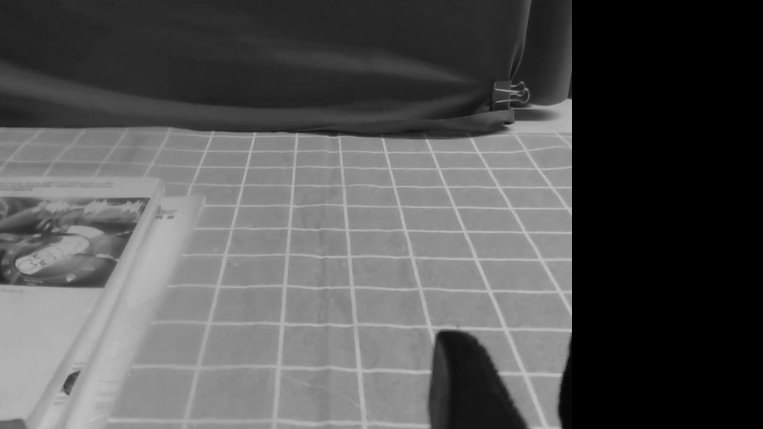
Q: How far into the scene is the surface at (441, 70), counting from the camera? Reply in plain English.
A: Around 61.9 centimeters.
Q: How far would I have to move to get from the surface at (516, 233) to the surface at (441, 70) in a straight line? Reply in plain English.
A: approx 24.4 centimeters
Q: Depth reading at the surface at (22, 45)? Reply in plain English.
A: I'd say 63.4 centimeters.
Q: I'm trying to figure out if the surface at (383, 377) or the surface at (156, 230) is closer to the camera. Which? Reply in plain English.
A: I'd say the surface at (383, 377).
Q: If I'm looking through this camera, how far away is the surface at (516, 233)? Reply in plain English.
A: I'd estimate 44.4 centimeters.
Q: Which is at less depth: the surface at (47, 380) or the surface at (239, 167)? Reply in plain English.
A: the surface at (47, 380)
